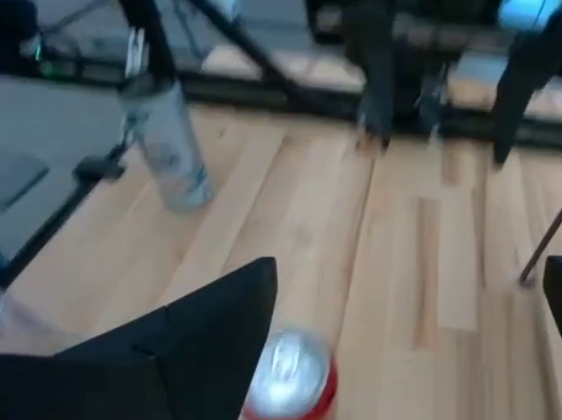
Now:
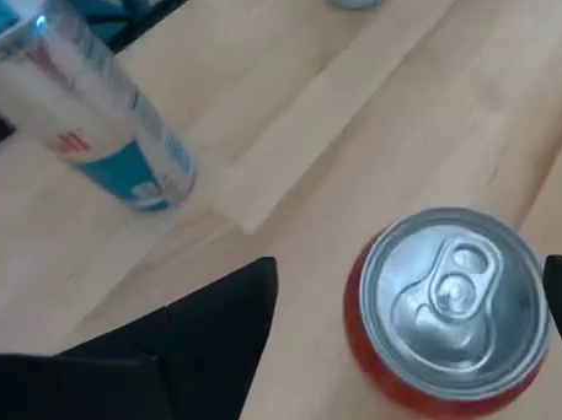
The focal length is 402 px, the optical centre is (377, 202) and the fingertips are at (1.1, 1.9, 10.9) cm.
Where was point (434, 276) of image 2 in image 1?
[273, 367]
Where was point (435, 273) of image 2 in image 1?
[273, 365]
